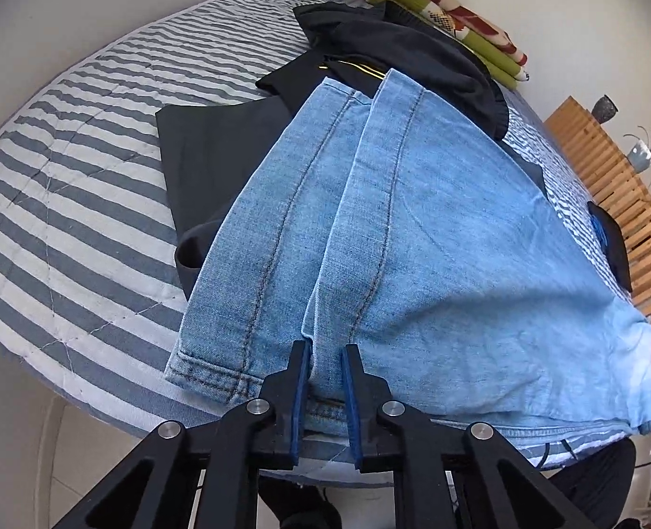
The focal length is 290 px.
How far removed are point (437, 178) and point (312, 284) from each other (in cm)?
11.7

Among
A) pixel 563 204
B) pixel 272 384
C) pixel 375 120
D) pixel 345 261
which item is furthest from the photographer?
pixel 563 204

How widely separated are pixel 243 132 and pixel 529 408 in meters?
0.269

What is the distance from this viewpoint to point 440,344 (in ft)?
0.453

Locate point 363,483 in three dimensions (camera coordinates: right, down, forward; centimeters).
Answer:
(1.8, 10.3, 10.8)

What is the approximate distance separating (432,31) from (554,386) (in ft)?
1.307

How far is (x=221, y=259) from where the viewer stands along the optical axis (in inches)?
4.53

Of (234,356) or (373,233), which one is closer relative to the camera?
(234,356)

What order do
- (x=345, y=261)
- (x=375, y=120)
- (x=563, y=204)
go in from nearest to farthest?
(x=345, y=261), (x=375, y=120), (x=563, y=204)

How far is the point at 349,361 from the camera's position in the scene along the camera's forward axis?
0.318ft

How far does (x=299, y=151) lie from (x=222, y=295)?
0.093 m

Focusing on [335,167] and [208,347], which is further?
[335,167]

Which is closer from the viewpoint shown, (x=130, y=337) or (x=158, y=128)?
(x=130, y=337)

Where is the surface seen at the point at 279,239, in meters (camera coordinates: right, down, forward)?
(-0.020, -0.011, 0.130)

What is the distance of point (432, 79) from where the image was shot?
8.55 inches

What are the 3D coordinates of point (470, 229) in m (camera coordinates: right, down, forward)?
(0.095, -0.024, 0.174)

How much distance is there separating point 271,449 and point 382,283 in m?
0.090

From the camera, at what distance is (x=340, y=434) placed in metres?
0.111

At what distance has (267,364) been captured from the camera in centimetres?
11.0

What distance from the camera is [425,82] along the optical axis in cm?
21.8

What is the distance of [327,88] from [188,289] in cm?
16.9

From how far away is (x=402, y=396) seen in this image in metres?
0.121

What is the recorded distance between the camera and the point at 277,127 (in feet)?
0.602
